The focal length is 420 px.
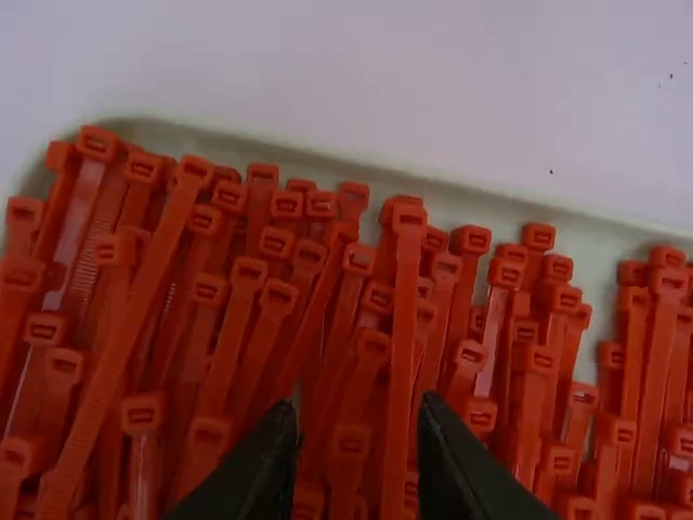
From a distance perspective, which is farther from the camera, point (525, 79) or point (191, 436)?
point (525, 79)

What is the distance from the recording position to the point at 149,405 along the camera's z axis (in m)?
0.10

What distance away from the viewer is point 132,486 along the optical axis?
3.95 inches

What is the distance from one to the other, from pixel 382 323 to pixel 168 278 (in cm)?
5.9

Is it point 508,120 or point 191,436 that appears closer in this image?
point 191,436

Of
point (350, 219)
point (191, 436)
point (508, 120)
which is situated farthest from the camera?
point (508, 120)

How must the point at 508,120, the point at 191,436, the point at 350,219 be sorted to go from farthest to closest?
1. the point at 508,120
2. the point at 350,219
3. the point at 191,436

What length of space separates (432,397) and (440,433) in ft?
0.06

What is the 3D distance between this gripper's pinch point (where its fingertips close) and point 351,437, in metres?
0.02

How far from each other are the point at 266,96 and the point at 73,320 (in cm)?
8.6

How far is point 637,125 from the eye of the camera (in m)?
0.15

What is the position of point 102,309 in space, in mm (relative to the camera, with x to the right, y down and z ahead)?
(-65, 12, 108)

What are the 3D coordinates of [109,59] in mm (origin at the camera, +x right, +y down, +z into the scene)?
(-76, -64, 130)

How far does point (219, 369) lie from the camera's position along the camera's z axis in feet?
0.35

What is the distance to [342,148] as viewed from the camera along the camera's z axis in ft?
0.45

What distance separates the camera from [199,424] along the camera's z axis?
10.4cm

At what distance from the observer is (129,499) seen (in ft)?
0.33

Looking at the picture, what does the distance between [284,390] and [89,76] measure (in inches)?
4.40

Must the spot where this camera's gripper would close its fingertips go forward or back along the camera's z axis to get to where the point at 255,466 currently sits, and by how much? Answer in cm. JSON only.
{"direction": "back", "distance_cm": 3.1}

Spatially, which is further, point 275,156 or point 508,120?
point 508,120

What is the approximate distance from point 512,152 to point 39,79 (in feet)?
0.50

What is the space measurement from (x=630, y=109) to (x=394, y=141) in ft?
0.30

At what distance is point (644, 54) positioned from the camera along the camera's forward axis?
0.16 metres

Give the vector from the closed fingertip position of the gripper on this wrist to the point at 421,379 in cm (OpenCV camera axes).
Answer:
(1.8, -0.3, 2.2)

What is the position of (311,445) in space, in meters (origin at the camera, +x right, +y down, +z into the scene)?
(-0.012, 0.048, 0.110)

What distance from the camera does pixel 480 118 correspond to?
0.15 meters

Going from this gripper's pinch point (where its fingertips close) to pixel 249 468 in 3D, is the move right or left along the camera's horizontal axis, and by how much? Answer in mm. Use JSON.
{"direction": "left", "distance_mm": 16}
